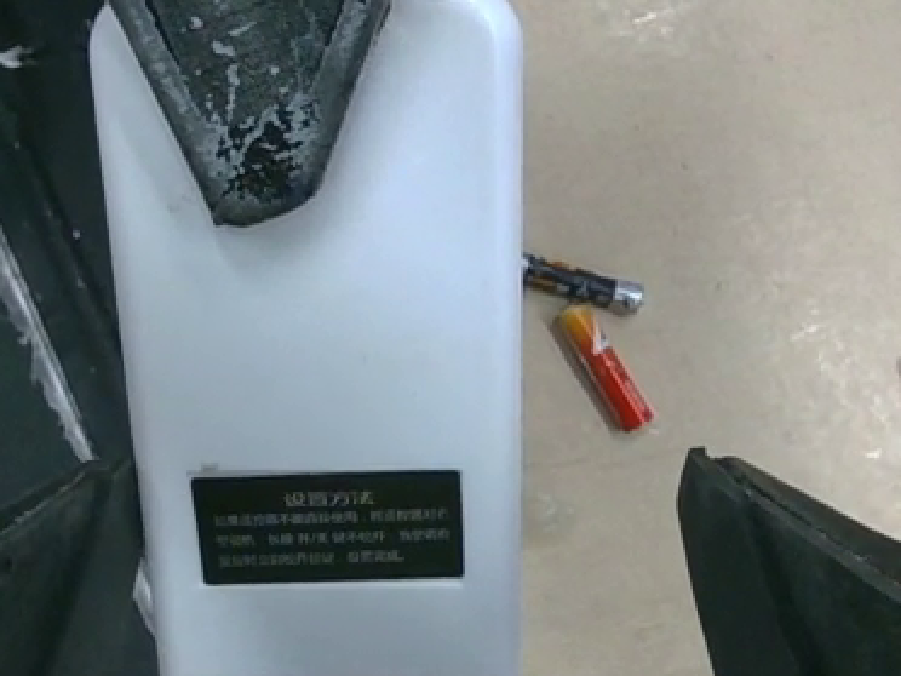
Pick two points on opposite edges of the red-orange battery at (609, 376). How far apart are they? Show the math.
True size ~ 4.3 cm
Edge pixels: (568, 307), (640, 428)
Apparent size = sqrt((640 - 568)**2 + (428 - 307)**2) = 141 px
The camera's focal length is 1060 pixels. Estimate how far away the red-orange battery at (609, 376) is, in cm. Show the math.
Distance = focal length * true size / apparent size = 1060 * 4.3 / 141 = 32.3 cm
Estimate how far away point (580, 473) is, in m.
0.328
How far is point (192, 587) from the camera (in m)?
0.147
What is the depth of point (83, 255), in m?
0.325
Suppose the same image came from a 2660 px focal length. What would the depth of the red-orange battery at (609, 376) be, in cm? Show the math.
Distance = focal length * true size / apparent size = 2660 * 4.3 / 141 = 81.1 cm
